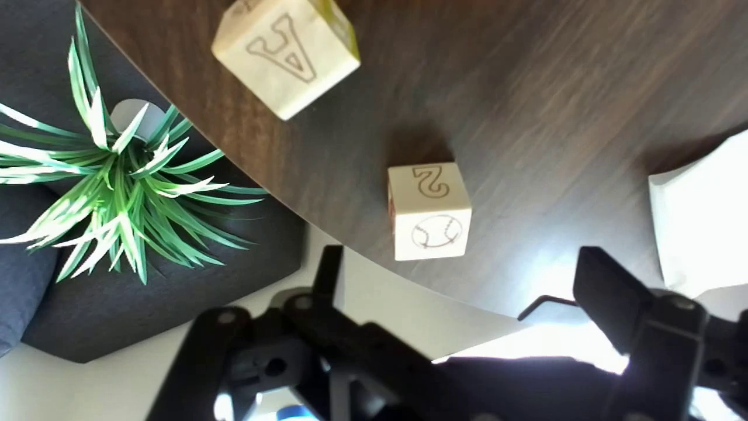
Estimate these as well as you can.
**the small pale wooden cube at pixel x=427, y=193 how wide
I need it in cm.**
3.2 cm

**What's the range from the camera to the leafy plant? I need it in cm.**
72.4 cm

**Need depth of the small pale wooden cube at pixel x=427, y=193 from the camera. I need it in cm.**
17.2 cm

